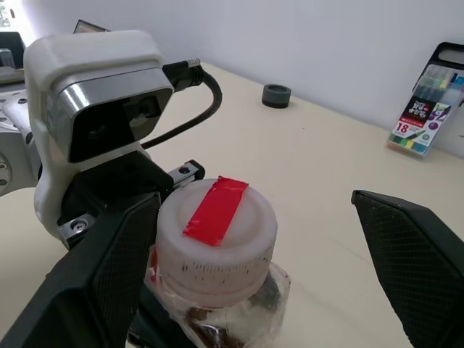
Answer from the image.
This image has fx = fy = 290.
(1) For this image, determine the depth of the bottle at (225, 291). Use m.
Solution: I'd estimate 0.089 meters.
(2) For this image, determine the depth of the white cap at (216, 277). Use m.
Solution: I'd estimate 0.086 meters.
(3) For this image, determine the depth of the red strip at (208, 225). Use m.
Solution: I'd estimate 0.093 meters.
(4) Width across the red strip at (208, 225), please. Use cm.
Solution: I'd say 1.2 centimeters.
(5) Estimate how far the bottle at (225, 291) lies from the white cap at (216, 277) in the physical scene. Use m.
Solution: Roughly 0.007 meters.
